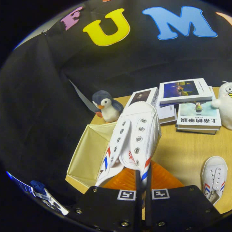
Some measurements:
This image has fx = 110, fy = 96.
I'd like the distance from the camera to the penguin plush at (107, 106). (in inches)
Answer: 21.1 inches.
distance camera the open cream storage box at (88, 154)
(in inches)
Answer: 16.7 inches.
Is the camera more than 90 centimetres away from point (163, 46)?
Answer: No.
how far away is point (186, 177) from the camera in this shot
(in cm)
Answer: 23.0 centimetres.
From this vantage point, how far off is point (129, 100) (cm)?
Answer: 59.4 centimetres.
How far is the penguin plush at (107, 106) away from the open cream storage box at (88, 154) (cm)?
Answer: 27.9 centimetres.
